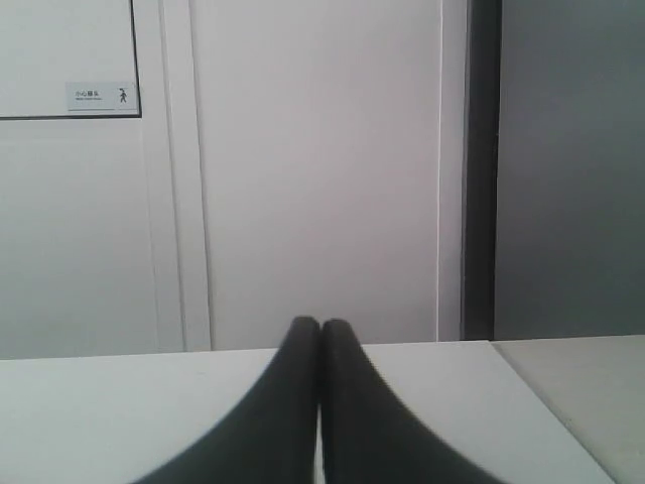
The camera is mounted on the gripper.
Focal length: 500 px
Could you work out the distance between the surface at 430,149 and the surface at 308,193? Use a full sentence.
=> The segment joining the surface at 430,149 and the surface at 308,193 has a length of 9.8 in.
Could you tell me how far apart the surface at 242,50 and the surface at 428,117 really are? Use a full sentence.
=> Between the surface at 242,50 and the surface at 428,117, the distance is 14.6 in.
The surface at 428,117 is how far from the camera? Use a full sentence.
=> Looking through the camera, the surface at 428,117 is about 37.2 in away.
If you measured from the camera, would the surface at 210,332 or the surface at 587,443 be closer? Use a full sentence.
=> Out of the surface at 210,332 and the surface at 587,443, closest to the camera is the surface at 587,443.
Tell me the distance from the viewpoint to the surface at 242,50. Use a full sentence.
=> In camera coordinates, the surface at 242,50 has a depth of 36.5 in.
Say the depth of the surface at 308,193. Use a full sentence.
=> Along the camera's viewing axis, the surface at 308,193 is 37.9 in out.
